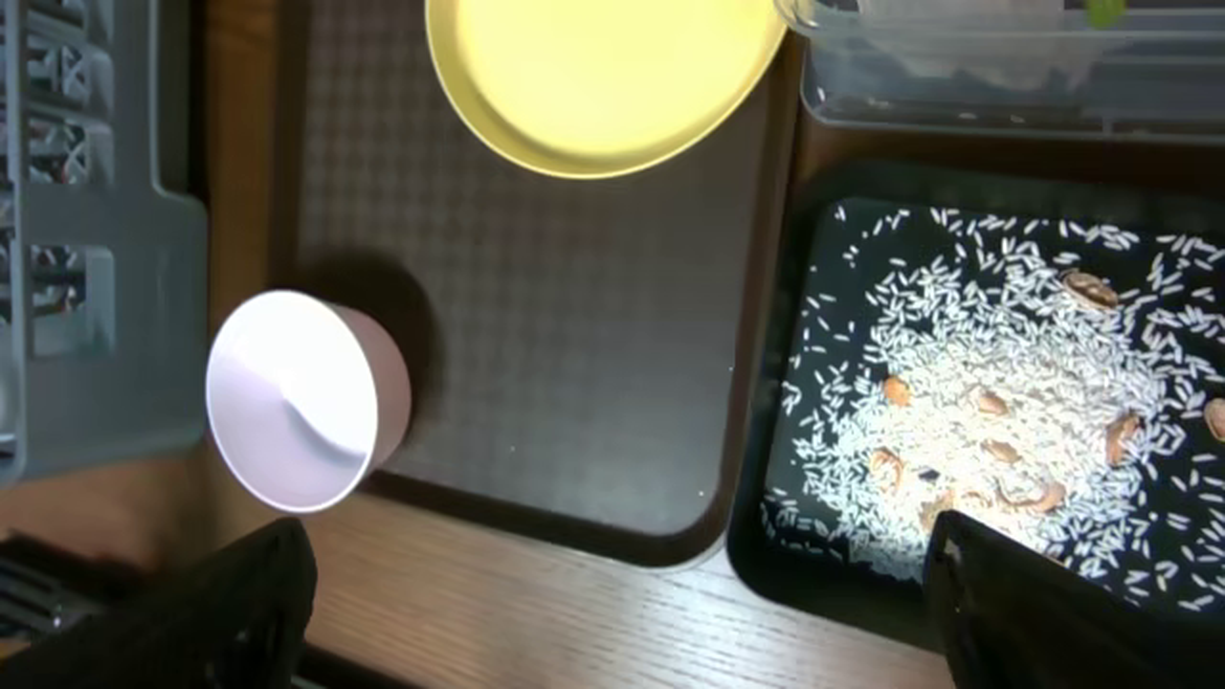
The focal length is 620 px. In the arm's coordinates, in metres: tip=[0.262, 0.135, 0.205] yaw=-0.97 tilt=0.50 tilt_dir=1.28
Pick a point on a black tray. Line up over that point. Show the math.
Black tray: at (824, 586)
Where the gripper would land: (752, 398)
Error right in the image ≈ 0.033 m
Error up in the image ≈ -0.086 m
Image right, in the arm's axes = (cos(yaw), sin(yaw)) = (cos(-0.97), sin(-0.97)) = (0.565, -0.825)
Image up, in the arm's axes = (-sin(yaw), cos(yaw)) = (0.825, 0.565)
Move = error right × image right + error up × image up = 0.033 × (0.565, -0.825) + (-0.086) × (0.825, 0.565) = (-0.052, -0.076) m
Target = tip + move = (0.262, 0.135) + (-0.052, -0.076) = (0.210, 0.059) m
Length of the move = √((-0.052)² + (-0.076)²) = 0.092 m
Lined up already (within 0.02 m)? 0.092 ≥ 0.02, so no
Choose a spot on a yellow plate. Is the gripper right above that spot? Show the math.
Yellow plate: at (594, 83)
Where the gripper would land: (752, 398)
Error right in the image ≈ -0.080 m
Error up in the image ≈ 0.153 m
Image right, in the arm's axes = (cos(yaw), sin(yaw)) = (cos(-0.97), sin(-0.97)) = (0.565, -0.825)
Image up, in the arm's axes = (-sin(yaw), cos(yaw)) = (0.825, 0.565)
Move = error right × image right + error up × image up = -0.080 × (0.565, -0.825) + 0.153 × (0.825, 0.565) = (0.081, 0.152) m
Target = tip + move = (0.262, 0.135) + (0.081, 0.152) = (0.343, 0.287) m
Length of the move = √(0.081² + 0.152²) = 0.172 m
Lined up (within 0.02 m)? 0.172 ≥ 0.02, so no
